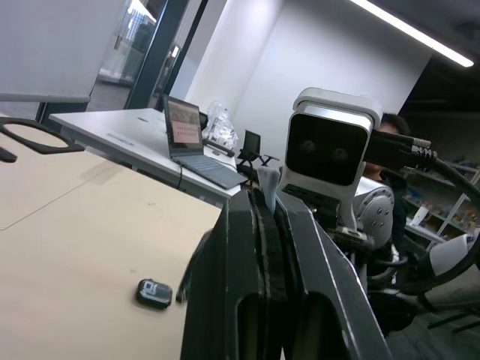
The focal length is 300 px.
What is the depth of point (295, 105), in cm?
16.9
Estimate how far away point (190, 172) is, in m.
1.017
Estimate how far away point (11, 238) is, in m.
0.316
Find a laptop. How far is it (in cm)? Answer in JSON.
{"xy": [182, 115], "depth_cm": 118.5}
